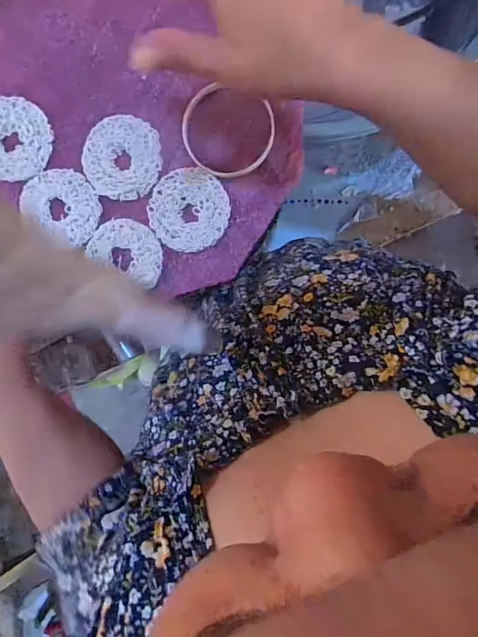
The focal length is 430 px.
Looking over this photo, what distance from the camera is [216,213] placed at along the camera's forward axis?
427 millimetres

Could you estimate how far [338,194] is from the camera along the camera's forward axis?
599mm

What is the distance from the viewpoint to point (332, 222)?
1.985 feet

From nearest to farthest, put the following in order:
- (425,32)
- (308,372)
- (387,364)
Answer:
(387,364)
(308,372)
(425,32)

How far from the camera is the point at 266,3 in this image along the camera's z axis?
0.212m

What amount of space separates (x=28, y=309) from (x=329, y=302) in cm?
20.1

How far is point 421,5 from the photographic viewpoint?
55.4 centimetres

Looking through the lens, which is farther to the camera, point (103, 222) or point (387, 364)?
point (103, 222)

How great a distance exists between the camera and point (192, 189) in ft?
1.408

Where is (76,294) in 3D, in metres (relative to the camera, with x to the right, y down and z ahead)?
(-0.089, -0.013, 0.234)

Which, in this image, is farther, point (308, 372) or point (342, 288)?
point (342, 288)

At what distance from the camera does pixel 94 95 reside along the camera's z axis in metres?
0.436

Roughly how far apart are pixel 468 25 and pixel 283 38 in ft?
1.271

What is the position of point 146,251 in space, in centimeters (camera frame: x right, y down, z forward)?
(-9.5, -6.9, 44.1)

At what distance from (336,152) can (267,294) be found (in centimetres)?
32.5

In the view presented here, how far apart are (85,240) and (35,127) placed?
0.125 m

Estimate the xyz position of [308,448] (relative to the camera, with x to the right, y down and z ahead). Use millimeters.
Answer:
(42, 79, 261)

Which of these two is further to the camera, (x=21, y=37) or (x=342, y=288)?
(x=21, y=37)

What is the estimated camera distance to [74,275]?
0.231 meters

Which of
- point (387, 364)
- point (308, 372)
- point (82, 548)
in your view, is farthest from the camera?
point (82, 548)

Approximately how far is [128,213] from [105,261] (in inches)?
2.18

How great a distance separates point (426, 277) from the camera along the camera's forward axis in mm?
314

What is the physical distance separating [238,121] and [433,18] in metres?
0.334
